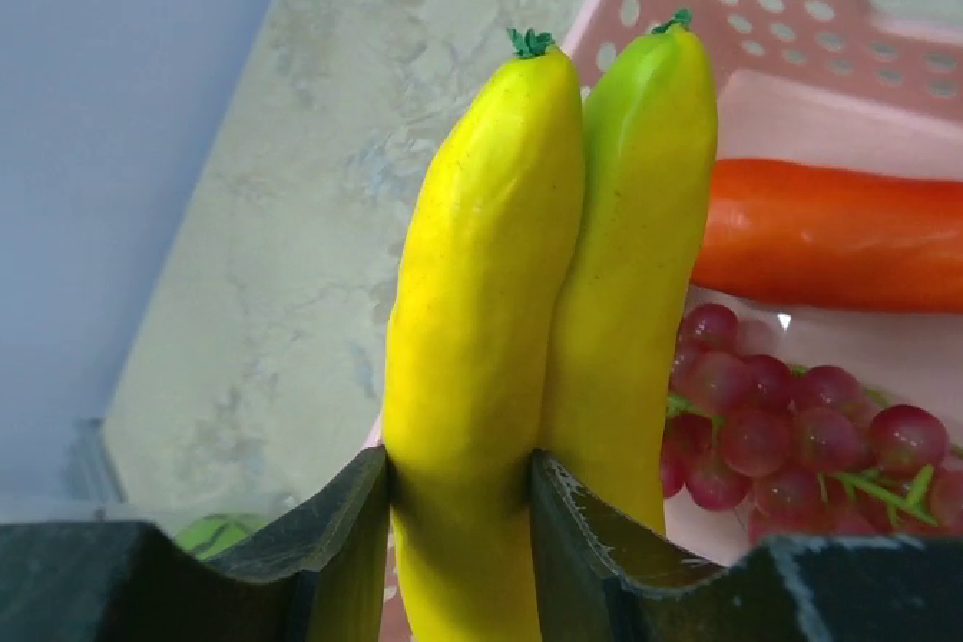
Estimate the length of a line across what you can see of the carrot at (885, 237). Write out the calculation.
True size ≈ 3.8 cm
Edge pixels: (878, 311), (892, 176)
Size in pixels = sqrt((892 - 878)^2 + (311 - 176)^2) = 136 px
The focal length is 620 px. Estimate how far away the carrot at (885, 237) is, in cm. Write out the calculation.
Depth = focal length * true size / size in pixels = 620 * 3.8 / 136 = 17.3 cm
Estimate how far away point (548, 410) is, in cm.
12.3
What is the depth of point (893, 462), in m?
0.172
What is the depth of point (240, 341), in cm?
44.8
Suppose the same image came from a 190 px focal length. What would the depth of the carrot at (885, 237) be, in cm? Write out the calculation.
Depth = focal length * true size / size in pixels = 190 * 3.8 / 136 = 5.3 cm
